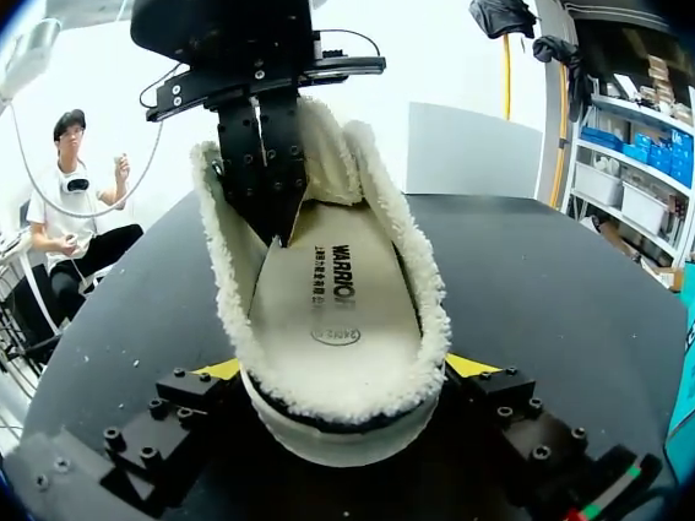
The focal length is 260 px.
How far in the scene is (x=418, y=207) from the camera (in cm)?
31.4

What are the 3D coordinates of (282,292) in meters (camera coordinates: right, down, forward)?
(-0.026, 0.013, 0.102)

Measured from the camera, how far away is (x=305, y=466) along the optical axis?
0.235 feet

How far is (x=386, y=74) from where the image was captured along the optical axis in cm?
122.3

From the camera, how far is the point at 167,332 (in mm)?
126

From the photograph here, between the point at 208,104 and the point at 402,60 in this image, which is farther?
the point at 402,60

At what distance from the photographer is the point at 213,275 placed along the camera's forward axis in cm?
18.2

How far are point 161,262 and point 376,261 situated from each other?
0.214 m

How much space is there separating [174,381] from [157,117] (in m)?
0.148

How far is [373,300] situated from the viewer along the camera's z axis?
95mm

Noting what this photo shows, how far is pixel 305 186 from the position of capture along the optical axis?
0.427 feet

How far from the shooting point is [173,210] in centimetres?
36.5

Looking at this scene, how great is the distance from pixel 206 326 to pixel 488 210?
355 mm

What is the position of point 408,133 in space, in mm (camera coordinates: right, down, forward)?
(85, -179, 324)

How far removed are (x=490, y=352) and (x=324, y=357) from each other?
9.3 cm

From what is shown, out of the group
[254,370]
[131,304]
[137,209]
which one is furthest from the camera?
[137,209]

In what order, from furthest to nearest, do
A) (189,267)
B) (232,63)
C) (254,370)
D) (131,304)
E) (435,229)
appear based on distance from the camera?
(435,229) > (189,267) > (131,304) > (232,63) > (254,370)

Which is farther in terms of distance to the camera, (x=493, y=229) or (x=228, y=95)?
(x=493, y=229)

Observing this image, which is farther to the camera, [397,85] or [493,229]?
[397,85]

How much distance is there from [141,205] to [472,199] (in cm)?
173.4

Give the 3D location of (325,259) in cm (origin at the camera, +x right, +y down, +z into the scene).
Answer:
(-1.0, -0.1, 12.0)

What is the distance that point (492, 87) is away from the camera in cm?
134.1

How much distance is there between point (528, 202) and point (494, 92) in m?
1.671
